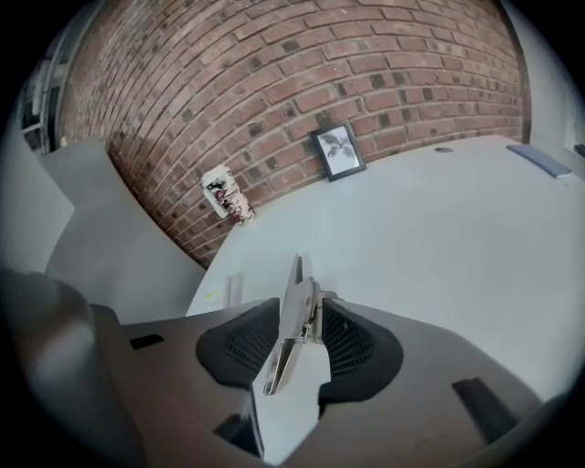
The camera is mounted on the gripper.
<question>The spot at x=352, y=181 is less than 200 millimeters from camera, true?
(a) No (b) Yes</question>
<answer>(a)</answer>
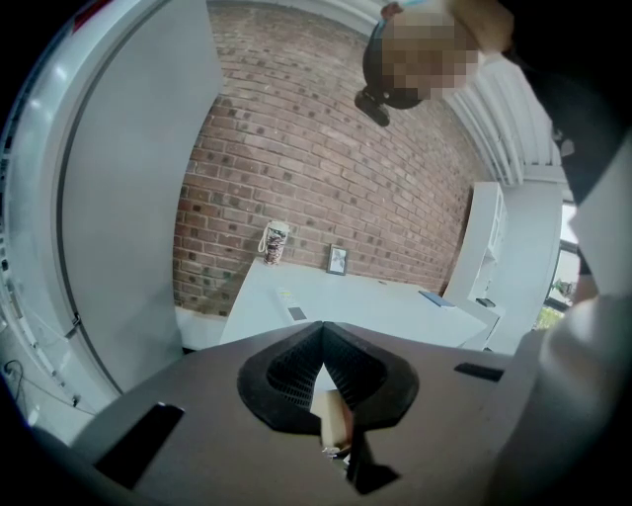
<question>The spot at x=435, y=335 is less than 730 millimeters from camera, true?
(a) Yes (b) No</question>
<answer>(a)</answer>
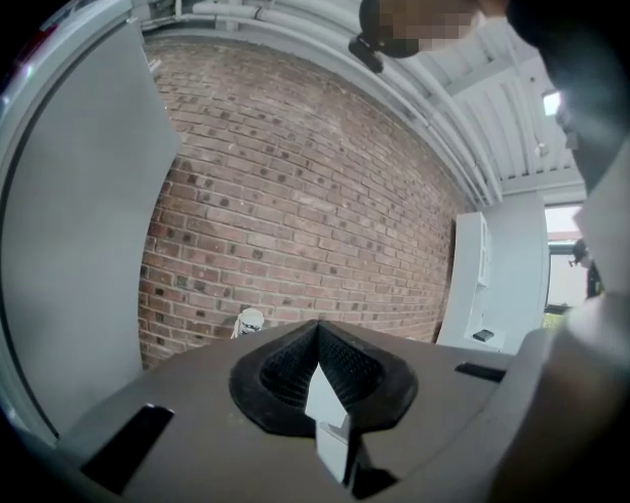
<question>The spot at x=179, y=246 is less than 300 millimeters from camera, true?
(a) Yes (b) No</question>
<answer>(b)</answer>
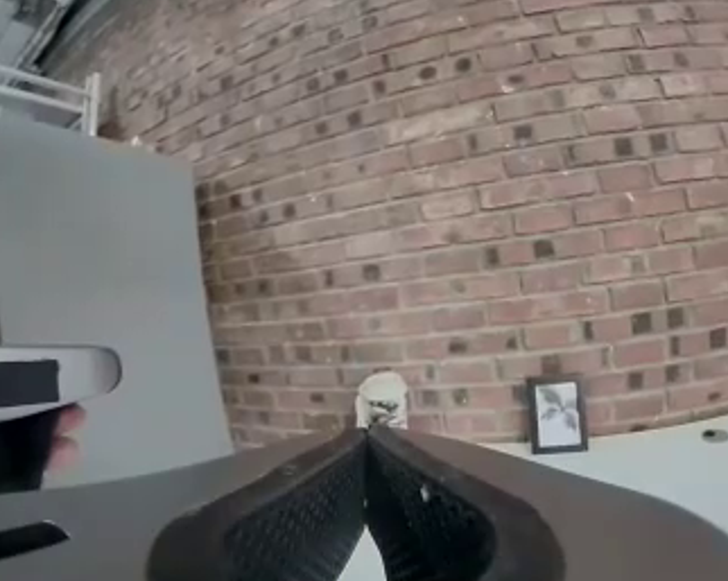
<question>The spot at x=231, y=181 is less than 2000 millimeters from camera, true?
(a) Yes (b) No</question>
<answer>(a)</answer>
